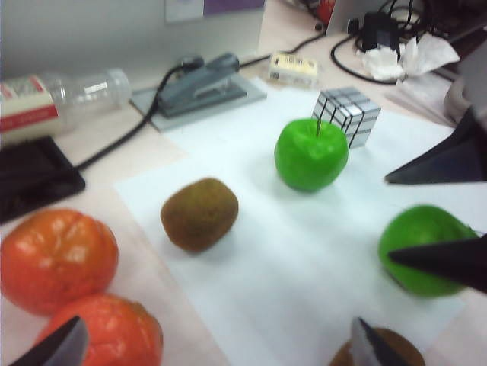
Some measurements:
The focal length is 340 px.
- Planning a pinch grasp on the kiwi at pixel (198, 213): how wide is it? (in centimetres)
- 6.8 centimetres
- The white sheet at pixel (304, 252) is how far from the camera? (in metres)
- 0.335 metres
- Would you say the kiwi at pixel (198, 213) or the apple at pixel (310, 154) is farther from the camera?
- The apple
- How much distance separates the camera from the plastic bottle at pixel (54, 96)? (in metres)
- 0.362 metres
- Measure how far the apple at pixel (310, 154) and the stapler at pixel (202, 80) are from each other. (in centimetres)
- 19.2 centimetres
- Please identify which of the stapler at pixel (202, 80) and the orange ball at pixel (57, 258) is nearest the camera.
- The orange ball
